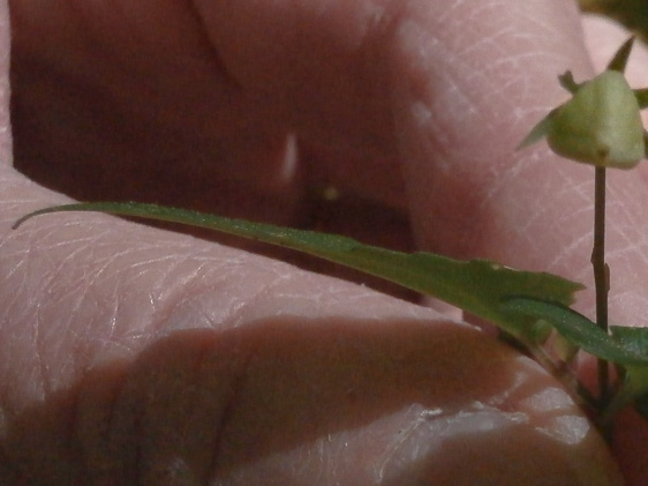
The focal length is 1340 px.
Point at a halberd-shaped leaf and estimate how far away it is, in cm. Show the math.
Position in the image: (378, 262)
Edge pixels: (19, 221), (567, 304)
Span in pixels = √((567 − 19)² + (304 − 221)²) = 554 px
Physical span ≈ 4.2 cm
Depth = focal length × physical span ÷ span in pixels = 1340 × 4.2 ÷ 554 = 10.2 cm
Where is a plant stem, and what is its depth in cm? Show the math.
Position in the image: (602, 275)
Edge pixels: (597, 166), (604, 402)
Span in pixels = √((604 − 597)² + (402 − 166)²) = 236 px
Physical span ≈ 1.9 cm
Depth = focal length × physical span ÷ span in pixels = 1340 × 1.9 ÷ 236 = 10.8 cm
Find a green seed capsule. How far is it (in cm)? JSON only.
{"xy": [604, 119], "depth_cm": 9.9}
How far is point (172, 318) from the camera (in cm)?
11.7
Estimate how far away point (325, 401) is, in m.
0.11
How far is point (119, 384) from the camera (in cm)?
11.7
